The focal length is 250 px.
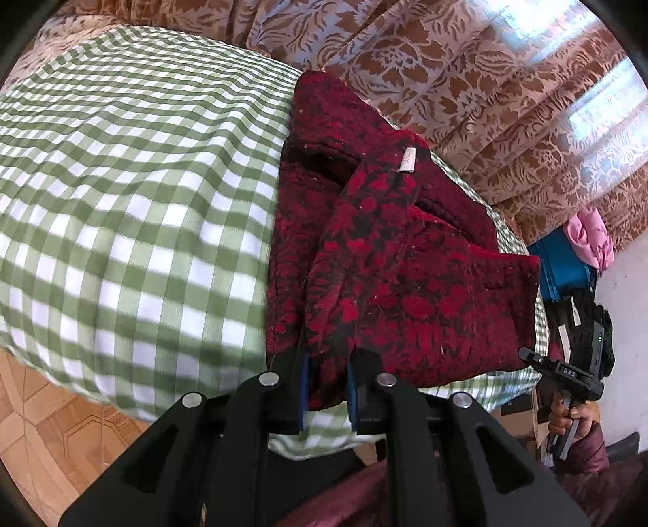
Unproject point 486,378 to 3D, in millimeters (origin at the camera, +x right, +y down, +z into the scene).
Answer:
(239, 157, 284)

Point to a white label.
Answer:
(408, 159)

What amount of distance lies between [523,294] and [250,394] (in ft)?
1.159

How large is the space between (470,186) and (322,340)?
740mm

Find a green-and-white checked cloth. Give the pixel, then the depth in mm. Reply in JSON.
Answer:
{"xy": [121, 195], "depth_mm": 125}

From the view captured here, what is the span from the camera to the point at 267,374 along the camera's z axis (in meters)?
0.078

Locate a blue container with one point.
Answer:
(563, 268)

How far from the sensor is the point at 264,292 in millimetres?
159

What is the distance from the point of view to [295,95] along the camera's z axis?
241 millimetres

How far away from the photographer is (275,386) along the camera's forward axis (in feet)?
0.240

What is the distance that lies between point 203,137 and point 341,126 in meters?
0.134

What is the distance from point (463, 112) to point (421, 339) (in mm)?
588

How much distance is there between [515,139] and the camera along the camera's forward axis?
0.433 metres

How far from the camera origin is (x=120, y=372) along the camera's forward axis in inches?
3.93

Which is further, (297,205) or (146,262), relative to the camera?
(297,205)

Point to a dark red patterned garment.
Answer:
(389, 260)

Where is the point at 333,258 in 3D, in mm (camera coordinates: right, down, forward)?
(5, -6, 121)

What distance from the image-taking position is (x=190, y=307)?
0.129 metres

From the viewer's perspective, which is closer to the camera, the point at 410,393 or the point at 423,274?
the point at 410,393

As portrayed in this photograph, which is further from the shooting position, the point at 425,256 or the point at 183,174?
the point at 425,256

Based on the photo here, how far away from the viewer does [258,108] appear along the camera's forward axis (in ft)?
0.810
